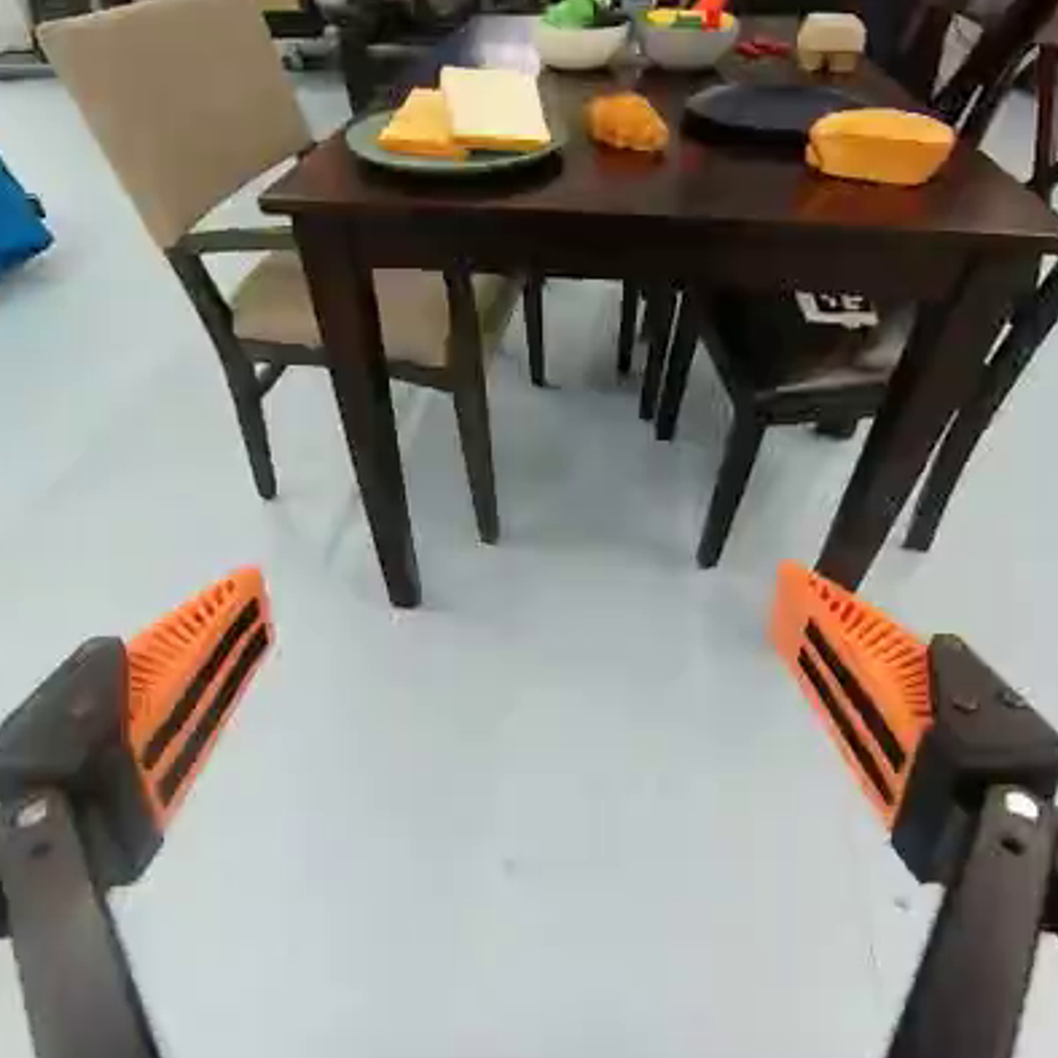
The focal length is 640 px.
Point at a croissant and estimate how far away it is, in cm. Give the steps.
Location: (629, 124)
Edges: (584, 116), (666, 124)
Size in the image = √((666 − 584)² + (124 − 116)²) = 82 px
True size ≈ 10.3 cm
Distance = focal length × true size / size in the image = 640 × 10.3 / 82 = 80.4 cm
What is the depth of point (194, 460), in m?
1.444
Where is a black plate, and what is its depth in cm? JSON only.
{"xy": [766, 114], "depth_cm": 85.3}
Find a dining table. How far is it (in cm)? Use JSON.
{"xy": [565, 200], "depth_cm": 63.8}
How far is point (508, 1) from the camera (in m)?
2.936
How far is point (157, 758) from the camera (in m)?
0.126
